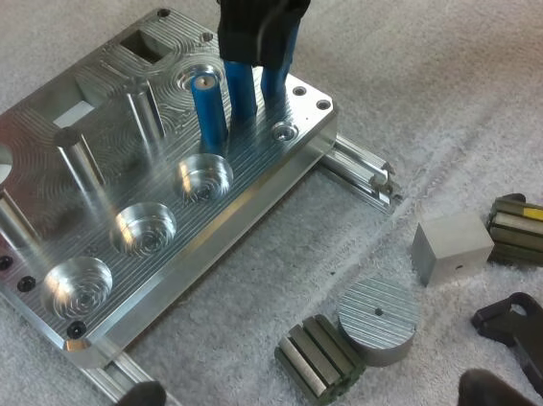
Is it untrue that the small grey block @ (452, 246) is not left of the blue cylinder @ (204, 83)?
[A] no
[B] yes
[A] no
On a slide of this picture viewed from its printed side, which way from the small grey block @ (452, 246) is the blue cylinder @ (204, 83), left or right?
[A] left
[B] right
[A] left
